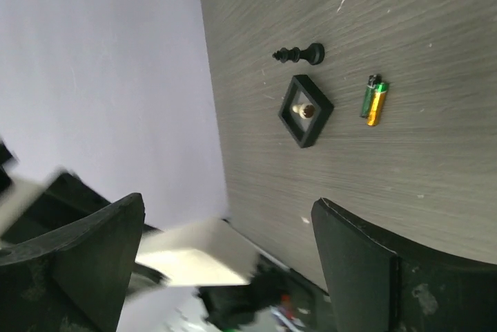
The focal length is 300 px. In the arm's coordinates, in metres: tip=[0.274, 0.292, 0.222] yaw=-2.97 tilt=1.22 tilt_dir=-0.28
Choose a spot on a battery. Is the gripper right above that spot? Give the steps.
Battery: pixel (381, 89)
Spot straight below the gripper: (484, 144)
Gap right in the image ≈ -0.091 m
Gap up in the image ≈ 0.023 m
Image right, in the arm's axes = (cos(yaw), sin(yaw)) = (cos(-2.97), sin(-2.97)) = (-0.985, -0.171)
Image up, in the arm's axes = (-sin(yaw), cos(yaw)) = (0.171, -0.985)
Move = gap right · image right + gap up · image up = -0.091 · (-0.985, -0.171) + 0.023 · (0.171, -0.985) = (0.094, -0.007) m
Target = tip + move = (0.274, 0.292) + (0.094, -0.007) = (0.368, 0.285) m
Distance to move = √(0.094² + (-0.007)²) = 0.094 m
Lined up (within 0.02 m)? 0.094 ≥ 0.02, so no
